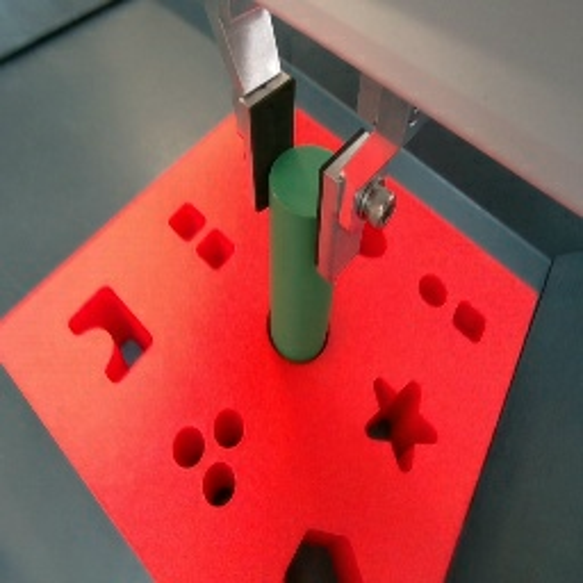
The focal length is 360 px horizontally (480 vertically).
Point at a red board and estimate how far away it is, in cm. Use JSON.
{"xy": [212, 454], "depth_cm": 16.9}
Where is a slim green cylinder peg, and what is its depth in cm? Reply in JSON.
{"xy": [301, 299], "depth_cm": 16.3}
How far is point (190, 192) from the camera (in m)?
0.235
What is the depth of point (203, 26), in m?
0.401
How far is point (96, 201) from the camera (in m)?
0.286
